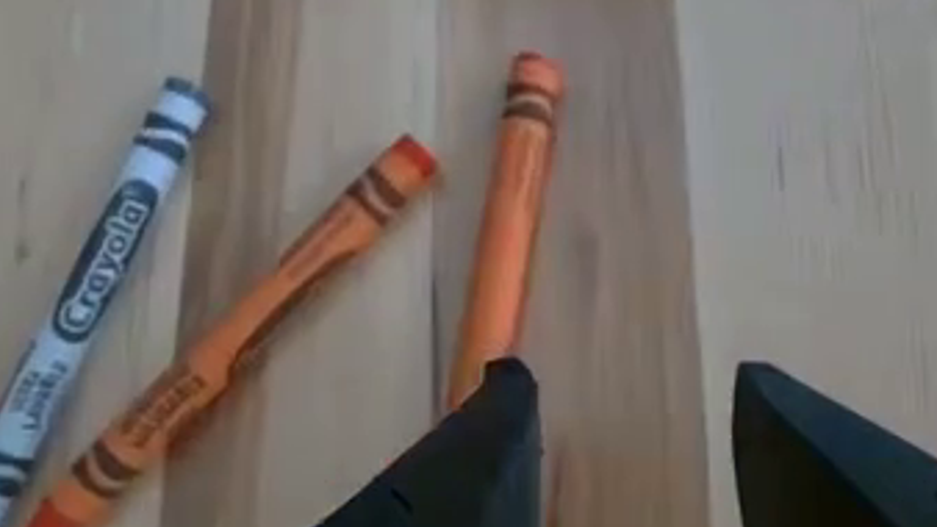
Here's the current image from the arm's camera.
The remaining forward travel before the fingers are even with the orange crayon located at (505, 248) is 4.4 cm.
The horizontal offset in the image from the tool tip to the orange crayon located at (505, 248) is 2.0 cm to the left.
